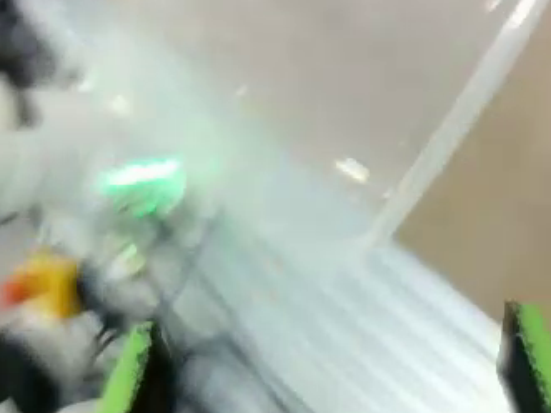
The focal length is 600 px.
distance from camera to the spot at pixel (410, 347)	50.1 centimetres
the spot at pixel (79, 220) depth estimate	58.4 centimetres
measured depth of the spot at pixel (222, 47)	41.2 centimetres
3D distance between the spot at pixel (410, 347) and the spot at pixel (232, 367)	19.3 centimetres
